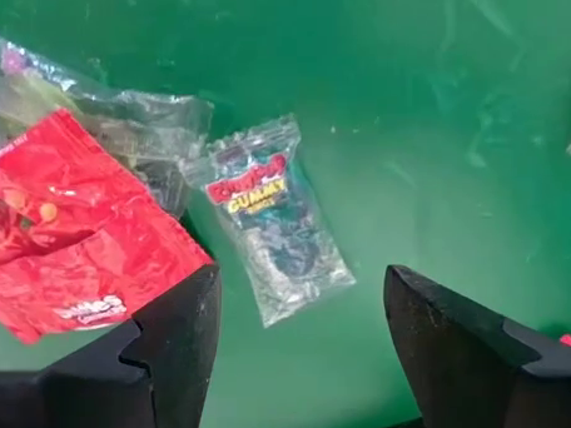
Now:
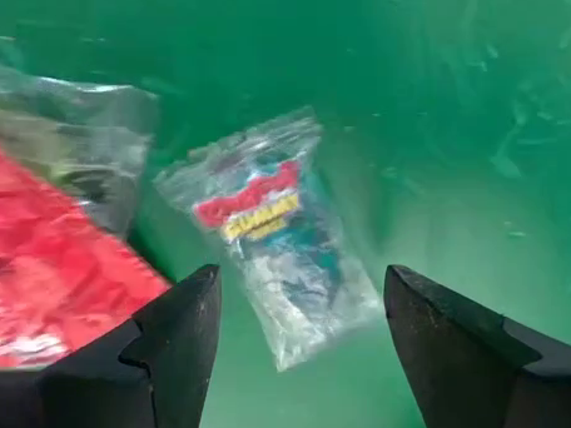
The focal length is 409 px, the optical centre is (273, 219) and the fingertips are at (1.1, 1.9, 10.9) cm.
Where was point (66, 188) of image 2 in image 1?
[140, 175]
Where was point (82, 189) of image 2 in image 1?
[149, 176]
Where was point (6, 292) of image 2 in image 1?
[82, 260]
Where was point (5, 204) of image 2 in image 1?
[93, 188]
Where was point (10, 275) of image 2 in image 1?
[88, 246]
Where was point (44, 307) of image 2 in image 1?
[110, 274]
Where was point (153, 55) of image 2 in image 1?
[210, 73]
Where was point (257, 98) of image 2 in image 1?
[287, 106]
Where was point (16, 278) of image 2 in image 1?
[93, 248]
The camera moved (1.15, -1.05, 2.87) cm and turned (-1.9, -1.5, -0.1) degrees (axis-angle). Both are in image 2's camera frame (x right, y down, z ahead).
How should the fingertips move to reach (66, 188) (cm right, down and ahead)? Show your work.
In image 1: (140, 175)
Lens distortion: small
Without the rotation = (140, 175) rotated by (1.9, 1.5, 0.1) degrees = (151, 161)
Shift in x = 151 − 66 = 85 px
Pixels from centre = 151 − 273 = -122 px
Depth = (focal length × move right − pixels from centre × move ahead) ÷ shift = (409 × 1.15 − (-122) × 2.87) ÷ 85 = (470.35 − (-350.14)) ÷ 85 = 820.49 ÷ 85 = 9.7 cm
Right of the camera = (x − centre x) × depth ÷ focal length = (66 − 273) × 9.7 ÷ 409 = -4.9 cm
Down from the camera = (y − centre y) × depth ÷ focal length = (188 − 219) × 9.7 ÷ 409 = -0.7 cm
From the fingertips = (right, down, depth) − fingertips = (-4.9, -0.7, 9.7) − (1.1, 1.9, 10.9) = (-6.0, -2.6, -1.2) cm
Between the fingers? no
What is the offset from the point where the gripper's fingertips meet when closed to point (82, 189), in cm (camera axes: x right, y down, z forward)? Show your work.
In image 1: (149, 176)
Lens distortion: small
Without the rotation = (149, 176) rotated by (1.9, 1.5, 0.1) degrees = (160, 162)
Shift in x = 160 − 82 = 78 px
Pixels from centre = 160 − 273 = -113 px
Depth = (focal length × move right − pixels from centre × move ahead) ÷ shift = (409 × 1.15 − (-113) × 2.87) ÷ 78 = (470.35 − (-324.31)) ÷ 78 = 794.66 ÷ 78 = 10.2 cm
Right of the camera = (x − centre x) × depth ÷ focal length = (82 − 273) × 10.2 ÷ 409 = -4.8 cm
Down from the camera = (y − centre y) × depth ÷ focal length = (189 − 219) × 10.2 ÷ 409 = -0.7 cm
From the fingertips = (right, down, depth) − fingertips = (-4.8, -0.7, 10.2) − (1.1, 1.9, 10.9) = (-5.9, -2.6, -0.7) cm
Between the fingers? no
